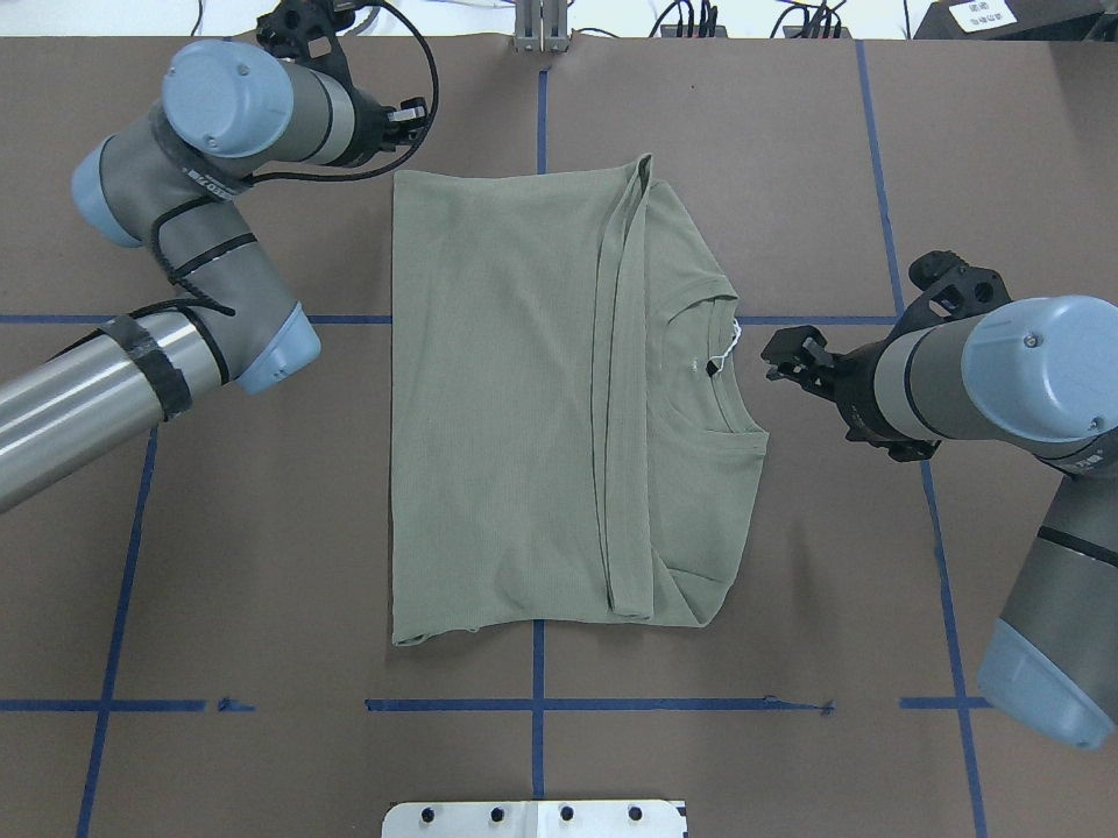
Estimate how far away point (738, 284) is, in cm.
91.3
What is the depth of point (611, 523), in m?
0.81
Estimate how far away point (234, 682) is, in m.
0.76
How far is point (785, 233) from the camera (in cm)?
93.9
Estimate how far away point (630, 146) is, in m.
0.98
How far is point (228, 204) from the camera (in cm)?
63.5
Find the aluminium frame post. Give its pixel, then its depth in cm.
(539, 26), 99.1 cm
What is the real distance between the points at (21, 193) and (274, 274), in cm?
51.5
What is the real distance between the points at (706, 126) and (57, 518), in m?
0.84
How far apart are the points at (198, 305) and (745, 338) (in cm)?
55.1
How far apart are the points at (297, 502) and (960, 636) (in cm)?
66.4
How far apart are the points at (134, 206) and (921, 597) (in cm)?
77.1
